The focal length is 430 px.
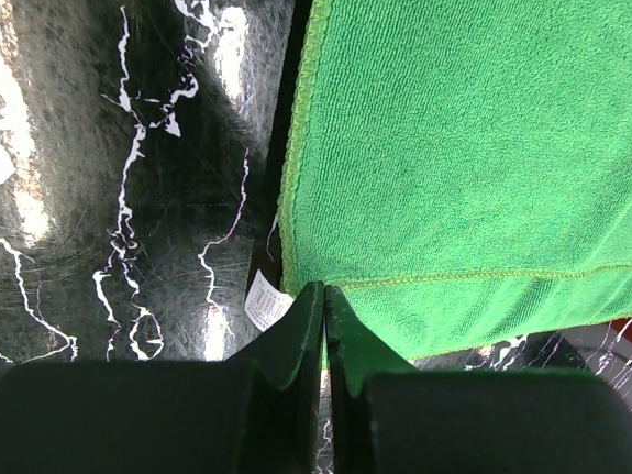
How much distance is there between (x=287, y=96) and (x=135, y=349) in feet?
0.36

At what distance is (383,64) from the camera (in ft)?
0.42

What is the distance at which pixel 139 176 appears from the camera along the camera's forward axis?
0.13 m

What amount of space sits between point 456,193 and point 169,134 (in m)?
0.11

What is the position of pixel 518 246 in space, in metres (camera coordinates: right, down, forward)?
(0.096, 0.005, 0.200)

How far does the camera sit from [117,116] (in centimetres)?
11.7

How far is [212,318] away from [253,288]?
2.1 cm

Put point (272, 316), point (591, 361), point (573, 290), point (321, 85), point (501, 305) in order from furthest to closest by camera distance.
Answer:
point (591, 361), point (573, 290), point (501, 305), point (272, 316), point (321, 85)

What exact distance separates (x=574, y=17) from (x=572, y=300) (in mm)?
176

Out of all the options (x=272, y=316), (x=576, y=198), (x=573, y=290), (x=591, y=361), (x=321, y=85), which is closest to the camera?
(x=321, y=85)

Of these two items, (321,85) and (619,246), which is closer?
(321,85)

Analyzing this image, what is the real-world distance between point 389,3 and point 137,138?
80mm

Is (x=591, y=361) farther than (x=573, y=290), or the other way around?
(x=591, y=361)

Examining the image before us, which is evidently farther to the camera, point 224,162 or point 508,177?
point 508,177

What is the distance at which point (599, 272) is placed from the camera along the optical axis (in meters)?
0.25

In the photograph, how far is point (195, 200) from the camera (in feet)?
0.46

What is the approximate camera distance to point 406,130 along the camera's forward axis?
14.3 cm

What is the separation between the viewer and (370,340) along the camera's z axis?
9.3 centimetres

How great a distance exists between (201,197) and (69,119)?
42 millimetres

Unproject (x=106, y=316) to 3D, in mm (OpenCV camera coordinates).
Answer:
(-73, 28, 150)

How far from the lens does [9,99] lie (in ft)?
0.35

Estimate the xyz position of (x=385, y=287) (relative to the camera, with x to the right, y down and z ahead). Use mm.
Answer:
(30, 22, 183)

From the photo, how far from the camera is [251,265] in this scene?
6.32 inches
